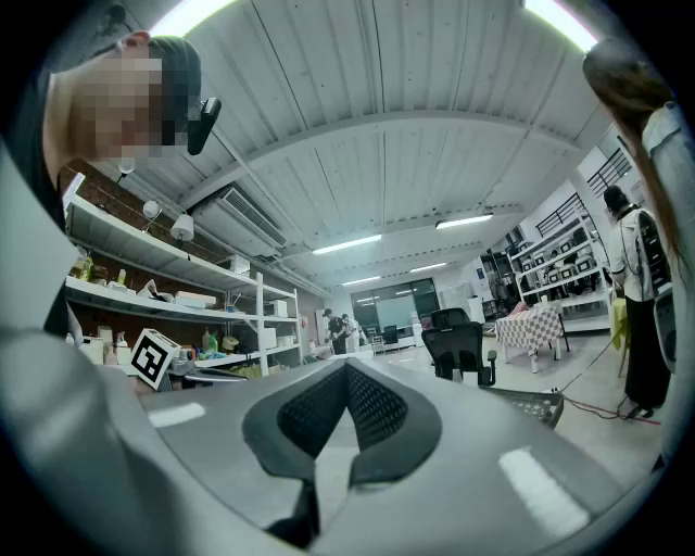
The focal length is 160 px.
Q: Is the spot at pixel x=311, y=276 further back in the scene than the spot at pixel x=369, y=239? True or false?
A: true
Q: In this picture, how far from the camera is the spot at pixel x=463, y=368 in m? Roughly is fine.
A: 1.1
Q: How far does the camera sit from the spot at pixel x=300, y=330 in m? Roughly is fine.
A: 2.8
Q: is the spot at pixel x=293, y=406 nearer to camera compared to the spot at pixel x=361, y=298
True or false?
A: true
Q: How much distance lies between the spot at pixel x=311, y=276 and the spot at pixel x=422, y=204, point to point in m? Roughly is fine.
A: 3.7
